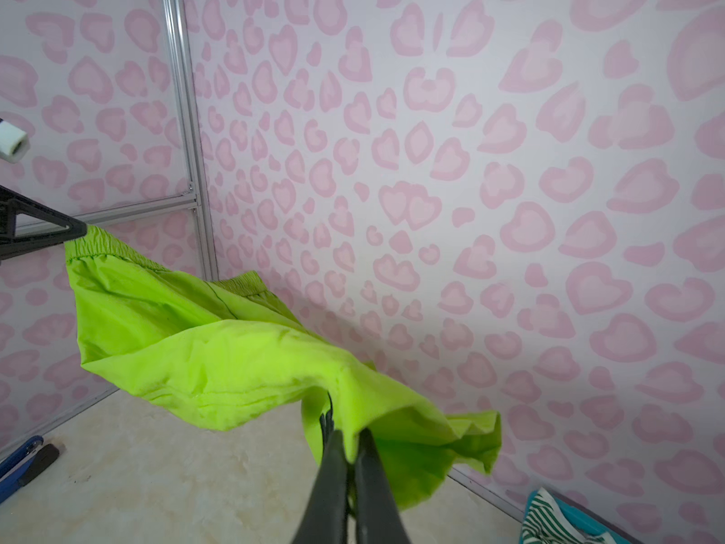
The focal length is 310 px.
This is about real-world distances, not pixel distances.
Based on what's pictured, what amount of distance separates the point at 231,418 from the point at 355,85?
50.6 centimetres

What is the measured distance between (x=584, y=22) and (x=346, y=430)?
1.547ft

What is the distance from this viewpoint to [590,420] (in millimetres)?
487

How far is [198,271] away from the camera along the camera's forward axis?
35.85 inches

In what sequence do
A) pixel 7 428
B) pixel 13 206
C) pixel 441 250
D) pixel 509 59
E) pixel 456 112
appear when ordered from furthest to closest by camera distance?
pixel 7 428
pixel 441 250
pixel 456 112
pixel 509 59
pixel 13 206

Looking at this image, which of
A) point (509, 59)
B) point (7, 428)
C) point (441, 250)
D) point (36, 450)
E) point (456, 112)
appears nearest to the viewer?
point (509, 59)

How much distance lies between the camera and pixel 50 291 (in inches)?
24.45

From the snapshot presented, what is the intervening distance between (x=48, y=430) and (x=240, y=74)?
33.51 inches

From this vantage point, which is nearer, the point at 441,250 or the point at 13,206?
the point at 13,206

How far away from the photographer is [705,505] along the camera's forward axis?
0.441 meters

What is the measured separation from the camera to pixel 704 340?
38.4 centimetres

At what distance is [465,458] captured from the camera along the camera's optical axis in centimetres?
11.9

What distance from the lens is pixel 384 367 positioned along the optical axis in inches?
27.21

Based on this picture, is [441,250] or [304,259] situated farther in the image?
[304,259]

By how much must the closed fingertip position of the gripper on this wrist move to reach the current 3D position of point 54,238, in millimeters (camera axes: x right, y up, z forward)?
(-319, 84, 210)

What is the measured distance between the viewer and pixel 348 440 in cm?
8.3

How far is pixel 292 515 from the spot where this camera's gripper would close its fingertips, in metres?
0.604

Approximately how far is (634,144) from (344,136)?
39.9 cm

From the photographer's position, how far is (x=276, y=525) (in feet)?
1.769

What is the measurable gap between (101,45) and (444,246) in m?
0.752

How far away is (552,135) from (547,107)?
3.3 centimetres

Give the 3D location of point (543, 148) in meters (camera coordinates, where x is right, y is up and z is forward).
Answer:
(0.232, 0.149, 0.405)

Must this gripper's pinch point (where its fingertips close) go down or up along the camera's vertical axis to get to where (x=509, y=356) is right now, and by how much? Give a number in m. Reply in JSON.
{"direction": "down", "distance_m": 0.082}

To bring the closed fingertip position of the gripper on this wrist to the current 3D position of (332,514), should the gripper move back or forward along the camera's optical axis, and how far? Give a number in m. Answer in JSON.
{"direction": "back", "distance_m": 0.032}

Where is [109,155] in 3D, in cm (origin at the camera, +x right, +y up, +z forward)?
(-55.3, 23.8, 63.7)

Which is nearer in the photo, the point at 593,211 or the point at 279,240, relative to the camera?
the point at 593,211

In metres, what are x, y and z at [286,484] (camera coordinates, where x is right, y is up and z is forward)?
(-0.153, -0.397, 0.599)
